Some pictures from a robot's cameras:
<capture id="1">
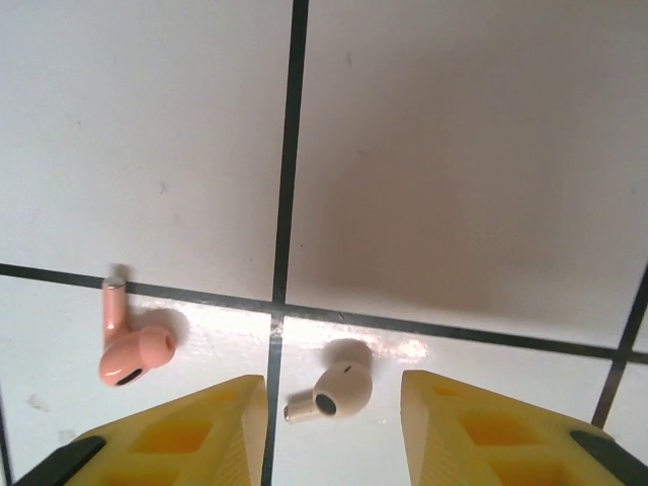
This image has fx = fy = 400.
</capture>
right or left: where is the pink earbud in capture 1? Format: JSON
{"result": "left"}

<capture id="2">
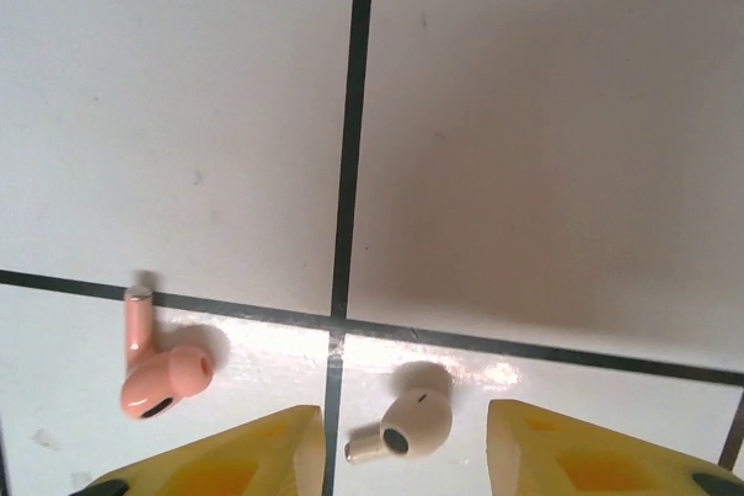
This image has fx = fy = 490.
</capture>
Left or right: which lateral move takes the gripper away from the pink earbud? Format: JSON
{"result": "right"}

